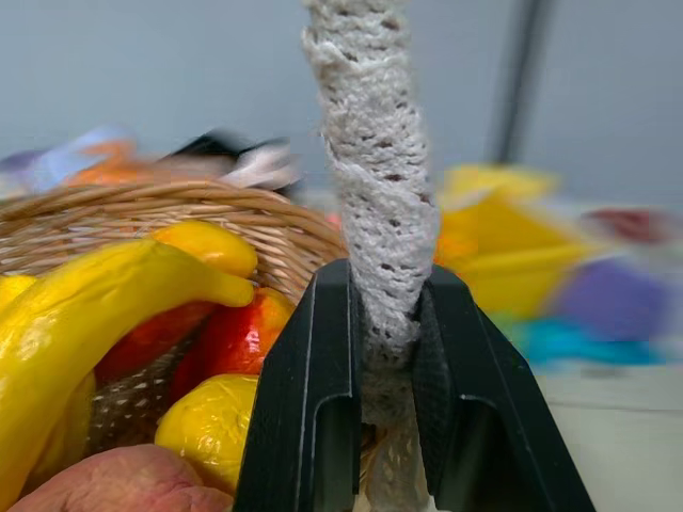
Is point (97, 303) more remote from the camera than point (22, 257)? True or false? False
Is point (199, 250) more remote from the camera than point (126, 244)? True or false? True
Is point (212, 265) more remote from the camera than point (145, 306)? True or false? True
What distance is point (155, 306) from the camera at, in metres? I'd say 0.142 metres.
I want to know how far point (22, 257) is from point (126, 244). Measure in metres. I get 0.102 metres.
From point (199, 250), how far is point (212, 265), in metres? Somewhere around 0.010 metres.
